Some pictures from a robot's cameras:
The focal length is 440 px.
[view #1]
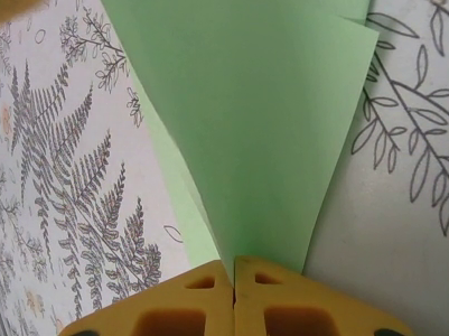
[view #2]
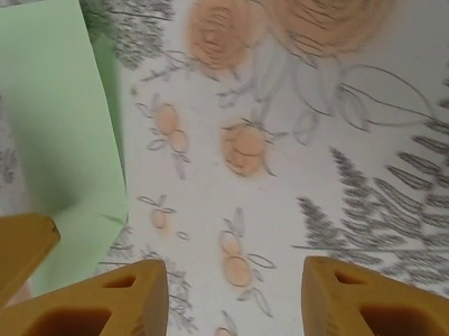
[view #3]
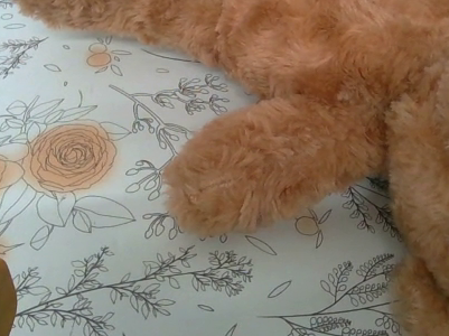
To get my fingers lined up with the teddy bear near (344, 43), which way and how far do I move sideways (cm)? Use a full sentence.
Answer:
Relative to the jaws, the side-to-side position of the teddy bear near (344, 43) is 4.2 centimeters right.
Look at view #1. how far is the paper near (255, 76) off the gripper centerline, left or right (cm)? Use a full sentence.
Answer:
The sideways correction needed to align the end effector with the paper near (255, 76) is 0.4 centimeters right.
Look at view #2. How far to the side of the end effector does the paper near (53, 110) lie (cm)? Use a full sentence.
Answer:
The TCP must translate sideways to align with the paper near (53, 110), by 8.5 centimeters left.
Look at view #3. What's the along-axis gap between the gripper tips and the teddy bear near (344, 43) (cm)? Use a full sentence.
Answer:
The approach depth from the fingertips to the teddy bear near (344, 43) is about 9.6 centimeters.
